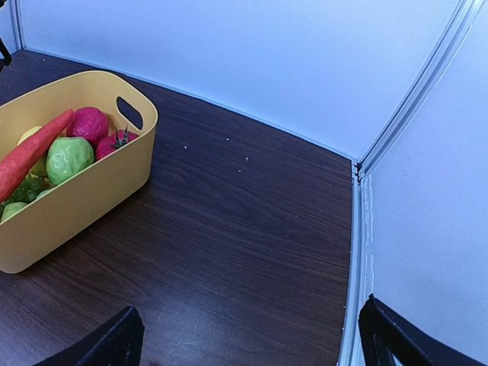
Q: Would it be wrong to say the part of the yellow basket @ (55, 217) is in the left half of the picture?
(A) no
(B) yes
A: A
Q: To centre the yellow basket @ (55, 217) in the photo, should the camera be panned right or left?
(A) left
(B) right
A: A
